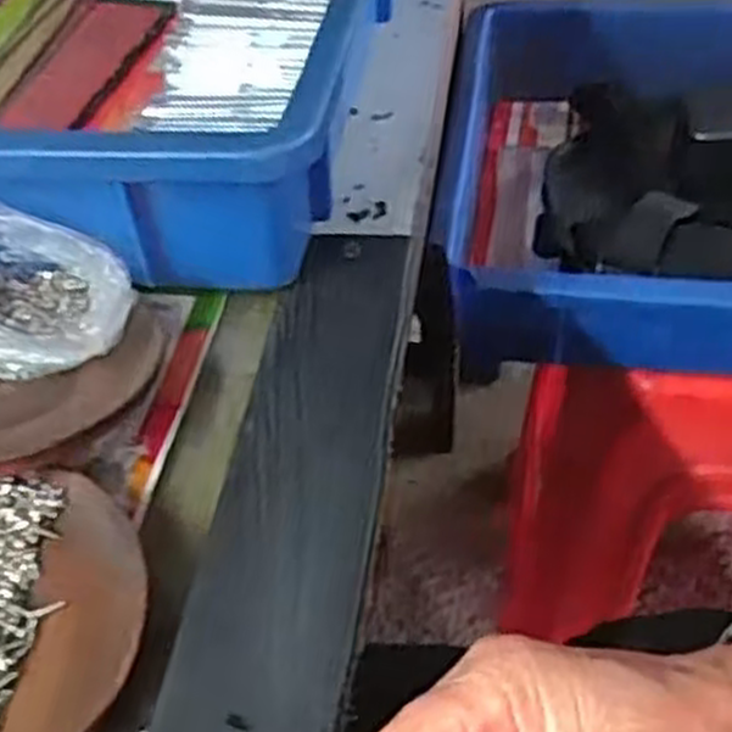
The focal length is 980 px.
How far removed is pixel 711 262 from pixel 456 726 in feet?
1.139

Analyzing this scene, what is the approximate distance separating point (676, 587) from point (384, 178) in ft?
2.382

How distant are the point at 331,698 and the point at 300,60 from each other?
329 millimetres

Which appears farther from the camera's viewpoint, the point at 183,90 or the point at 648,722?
the point at 183,90

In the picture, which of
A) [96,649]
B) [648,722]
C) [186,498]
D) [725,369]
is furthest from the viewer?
[725,369]

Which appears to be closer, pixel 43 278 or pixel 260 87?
pixel 43 278

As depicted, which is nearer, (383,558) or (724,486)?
(724,486)

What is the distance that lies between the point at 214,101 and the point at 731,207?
1.162 feet

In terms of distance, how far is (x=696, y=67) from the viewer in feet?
2.273

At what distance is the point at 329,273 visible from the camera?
15.14 inches

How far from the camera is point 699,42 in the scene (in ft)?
2.237

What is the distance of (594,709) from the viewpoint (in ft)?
0.801

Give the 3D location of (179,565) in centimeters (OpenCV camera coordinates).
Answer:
(-5.8, 6.2, 30.4)

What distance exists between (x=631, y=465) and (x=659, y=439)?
32 millimetres

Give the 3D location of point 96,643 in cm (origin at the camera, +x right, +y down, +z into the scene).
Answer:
(-7.7, 8.0, 27.8)

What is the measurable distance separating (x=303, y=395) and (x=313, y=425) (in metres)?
0.013

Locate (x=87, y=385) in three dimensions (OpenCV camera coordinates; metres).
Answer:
(-0.100, 0.007, 0.344)

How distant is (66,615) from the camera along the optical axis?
0.288 m

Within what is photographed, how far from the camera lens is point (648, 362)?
52.7 centimetres

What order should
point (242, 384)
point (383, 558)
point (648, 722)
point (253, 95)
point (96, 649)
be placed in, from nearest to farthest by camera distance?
point (648, 722) < point (96, 649) < point (242, 384) < point (253, 95) < point (383, 558)

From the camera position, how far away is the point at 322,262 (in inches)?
15.29

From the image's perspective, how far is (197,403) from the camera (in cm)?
35.4

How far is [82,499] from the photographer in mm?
310
